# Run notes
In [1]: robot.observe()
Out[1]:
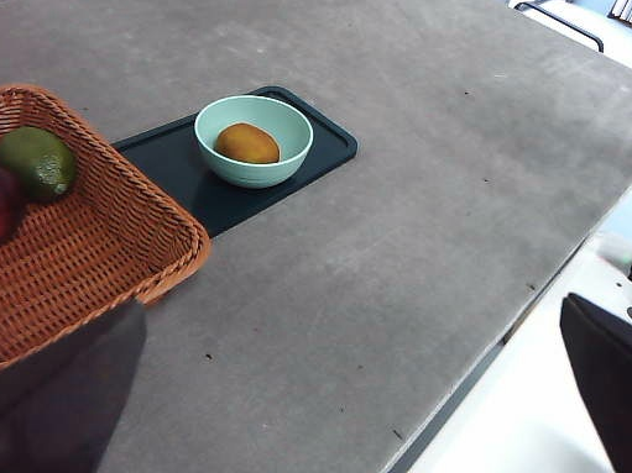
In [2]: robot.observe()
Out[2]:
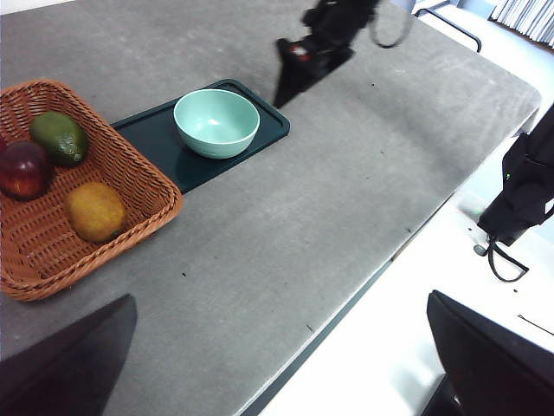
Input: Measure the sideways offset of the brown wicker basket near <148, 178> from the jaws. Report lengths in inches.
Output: left 6.3
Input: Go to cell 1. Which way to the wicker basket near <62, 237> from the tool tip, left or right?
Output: left
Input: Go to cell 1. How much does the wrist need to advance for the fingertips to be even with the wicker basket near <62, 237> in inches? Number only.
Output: 13.2
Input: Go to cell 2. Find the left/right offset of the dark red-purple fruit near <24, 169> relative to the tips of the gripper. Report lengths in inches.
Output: left 11.4
